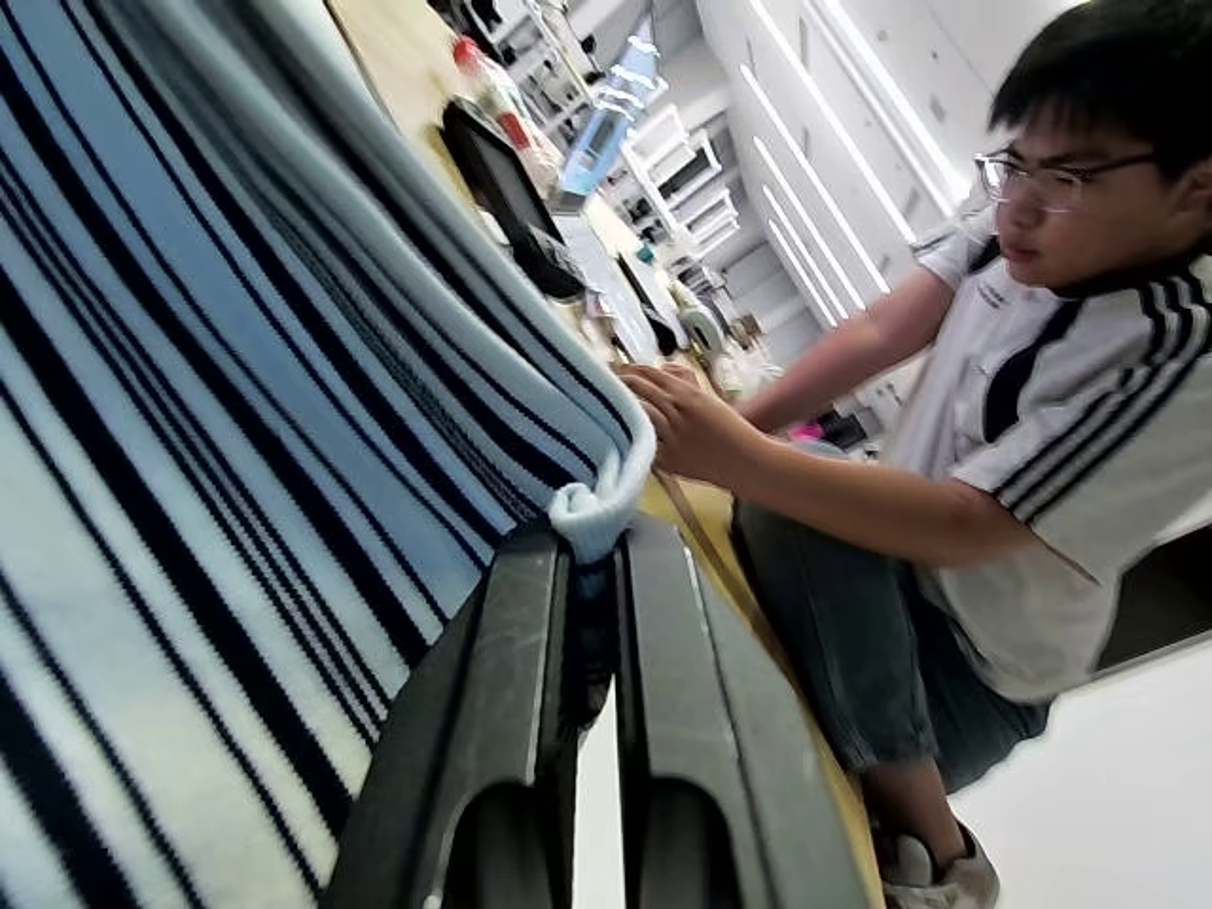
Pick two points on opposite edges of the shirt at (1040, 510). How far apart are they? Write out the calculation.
Real span: about 49.5 cm
Edges: (1009, 697), (1078, 290)
Span in the image = sqrt((1078 - 1009)^2 + (697 - 290)^2) = 413 px
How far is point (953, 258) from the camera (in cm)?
78.4
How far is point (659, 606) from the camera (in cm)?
6.9
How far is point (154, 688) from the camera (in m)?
0.114
